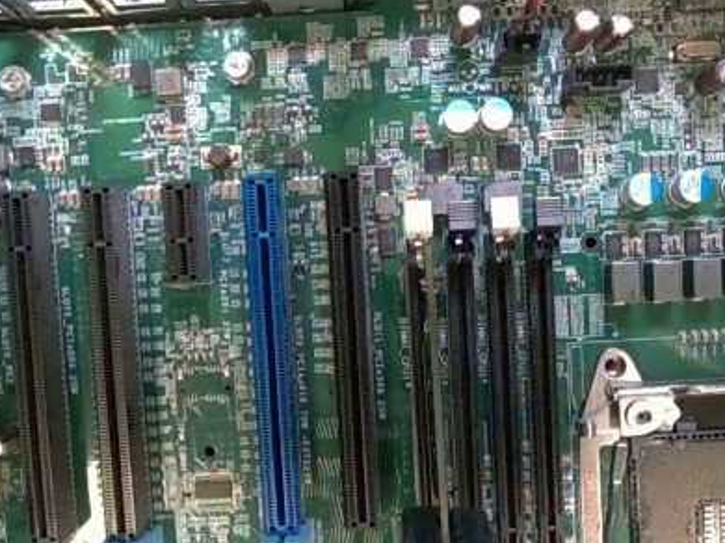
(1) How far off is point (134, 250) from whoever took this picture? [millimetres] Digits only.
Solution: 196
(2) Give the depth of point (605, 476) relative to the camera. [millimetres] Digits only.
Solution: 186
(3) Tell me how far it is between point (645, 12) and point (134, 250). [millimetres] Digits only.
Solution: 147
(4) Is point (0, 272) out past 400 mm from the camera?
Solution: no
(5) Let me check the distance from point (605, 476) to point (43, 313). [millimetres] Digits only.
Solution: 152
